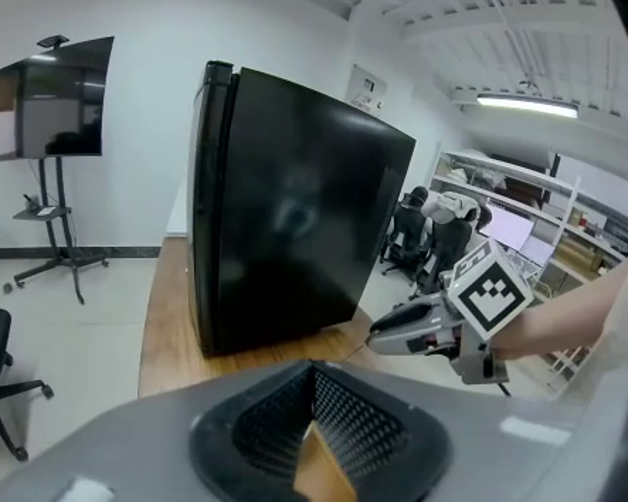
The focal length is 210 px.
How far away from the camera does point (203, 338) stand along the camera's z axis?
13.79 inches

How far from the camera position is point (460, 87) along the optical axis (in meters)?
2.435

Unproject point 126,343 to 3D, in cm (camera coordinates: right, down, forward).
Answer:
(-110.0, 54.4, 94.1)

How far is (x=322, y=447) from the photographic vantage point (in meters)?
0.272

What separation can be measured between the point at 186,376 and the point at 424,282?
185.7 cm

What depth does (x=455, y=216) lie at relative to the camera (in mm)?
1429

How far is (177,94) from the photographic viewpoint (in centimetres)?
127.1

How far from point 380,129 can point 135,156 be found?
1909mm

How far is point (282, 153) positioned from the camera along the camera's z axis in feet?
0.900

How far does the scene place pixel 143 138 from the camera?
4.255ft

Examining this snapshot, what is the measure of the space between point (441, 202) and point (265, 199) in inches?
65.47

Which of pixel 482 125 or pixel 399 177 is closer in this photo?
pixel 399 177

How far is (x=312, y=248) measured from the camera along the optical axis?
1.236 ft

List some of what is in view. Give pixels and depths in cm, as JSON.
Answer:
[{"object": "wall notice", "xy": [365, 88], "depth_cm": 183.5}, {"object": "marker cube", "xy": [488, 297], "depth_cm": 17.2}]

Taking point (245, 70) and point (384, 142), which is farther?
point (384, 142)

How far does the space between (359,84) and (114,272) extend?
2849mm

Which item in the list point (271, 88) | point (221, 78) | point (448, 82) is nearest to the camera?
point (221, 78)

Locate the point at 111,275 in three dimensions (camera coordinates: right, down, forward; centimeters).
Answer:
(-169.9, 19.7, 136.7)
